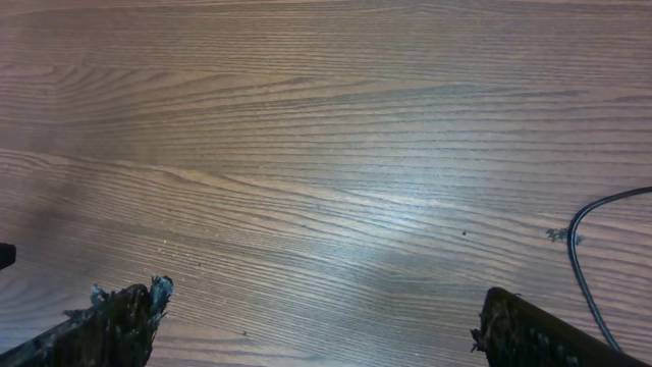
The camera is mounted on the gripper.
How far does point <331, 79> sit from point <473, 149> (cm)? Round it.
About 16 cm.

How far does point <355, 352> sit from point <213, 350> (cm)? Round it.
About 15 cm.

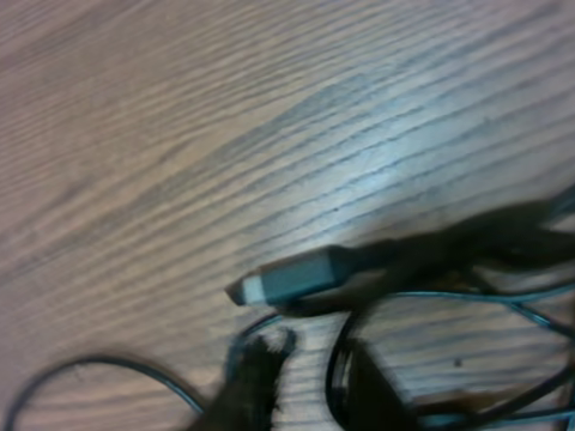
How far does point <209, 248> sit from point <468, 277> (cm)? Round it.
About 13 cm.

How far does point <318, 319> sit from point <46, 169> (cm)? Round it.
About 19 cm.

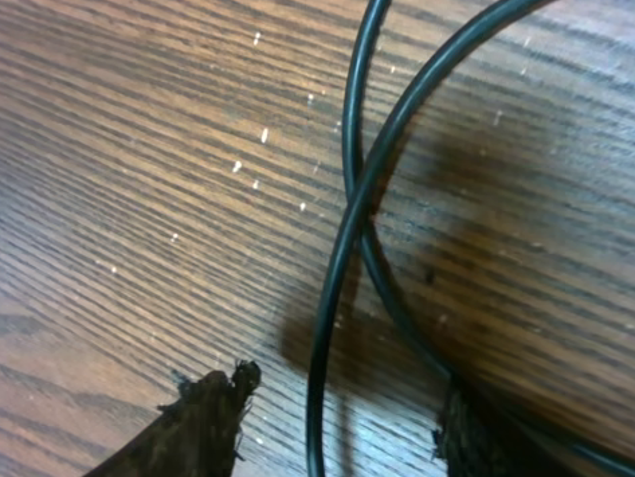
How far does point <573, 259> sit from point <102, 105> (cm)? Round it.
About 13 cm.

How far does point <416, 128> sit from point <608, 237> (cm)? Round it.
About 4 cm.

